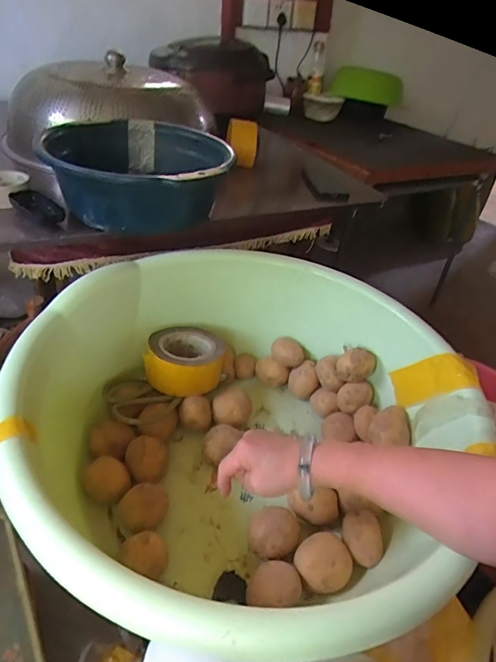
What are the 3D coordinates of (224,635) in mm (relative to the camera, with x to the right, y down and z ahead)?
(-18, 228, 331)

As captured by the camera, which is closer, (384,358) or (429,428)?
(429,428)

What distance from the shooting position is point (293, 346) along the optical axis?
2.541 ft

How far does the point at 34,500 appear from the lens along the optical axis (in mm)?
389

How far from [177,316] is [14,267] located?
11.70 inches

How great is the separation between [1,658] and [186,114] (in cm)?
101.4

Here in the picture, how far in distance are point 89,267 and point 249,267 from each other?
30.2cm

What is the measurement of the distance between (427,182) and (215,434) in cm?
100.6

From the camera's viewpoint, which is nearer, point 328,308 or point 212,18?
point 328,308

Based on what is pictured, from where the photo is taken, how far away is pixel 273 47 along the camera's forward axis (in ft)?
6.23

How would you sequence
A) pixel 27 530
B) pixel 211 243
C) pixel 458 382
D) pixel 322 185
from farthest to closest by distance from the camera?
pixel 322 185
pixel 211 243
pixel 458 382
pixel 27 530

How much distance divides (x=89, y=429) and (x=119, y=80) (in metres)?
0.86

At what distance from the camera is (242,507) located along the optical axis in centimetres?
63.8

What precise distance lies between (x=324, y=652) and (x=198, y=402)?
0.40 metres

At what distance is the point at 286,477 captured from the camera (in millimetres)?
456

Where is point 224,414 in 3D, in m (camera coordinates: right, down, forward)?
(-0.038, 0.134, 0.711)

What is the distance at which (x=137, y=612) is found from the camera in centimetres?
34.0

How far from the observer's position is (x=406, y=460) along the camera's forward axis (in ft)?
1.38

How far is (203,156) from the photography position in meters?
0.86

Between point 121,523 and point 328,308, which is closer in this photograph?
point 121,523

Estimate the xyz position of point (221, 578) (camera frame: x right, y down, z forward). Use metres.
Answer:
(-0.033, 0.304, 0.543)

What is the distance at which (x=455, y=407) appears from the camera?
558 millimetres

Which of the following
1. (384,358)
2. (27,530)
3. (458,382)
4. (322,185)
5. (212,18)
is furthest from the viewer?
(212,18)
